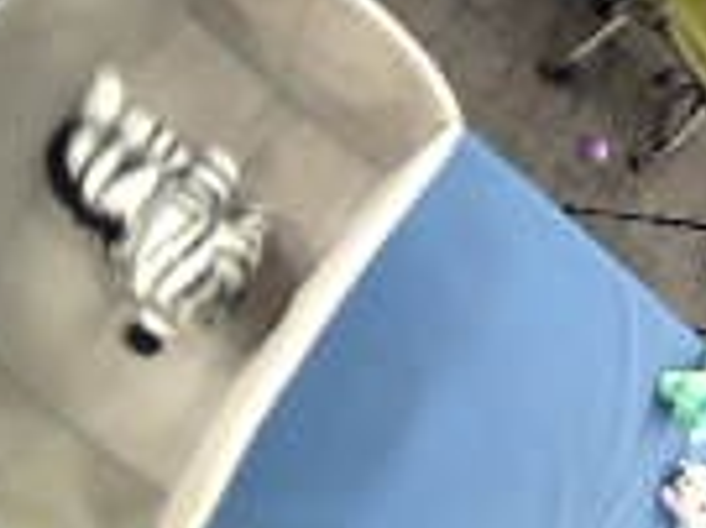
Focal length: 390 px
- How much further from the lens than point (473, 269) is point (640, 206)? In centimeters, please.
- about 84.6 centimeters
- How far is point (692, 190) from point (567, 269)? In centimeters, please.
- about 153.7 centimeters
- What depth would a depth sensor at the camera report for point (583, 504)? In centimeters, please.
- about 36.3 centimeters
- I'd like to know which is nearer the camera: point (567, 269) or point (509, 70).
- point (567, 269)
